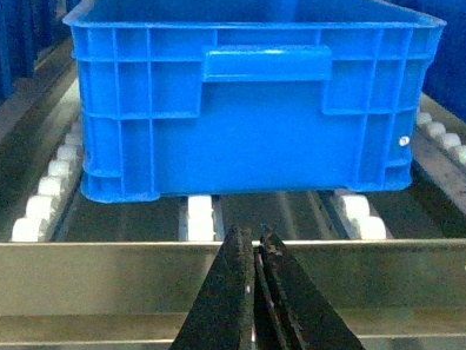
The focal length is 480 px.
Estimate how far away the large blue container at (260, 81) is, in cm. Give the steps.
True size ~ 29.5 cm
Edge pixels: (80, 90), (424, 74)
Size in the image = sqrt((424 - 80)**2 + (90 - 74)**2) = 344 px
Depth = focal length * true size / size in the image = 480 * 29.5 / 344 = 41.2 cm
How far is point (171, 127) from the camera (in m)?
0.406
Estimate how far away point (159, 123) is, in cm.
40.3
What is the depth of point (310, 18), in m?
0.733
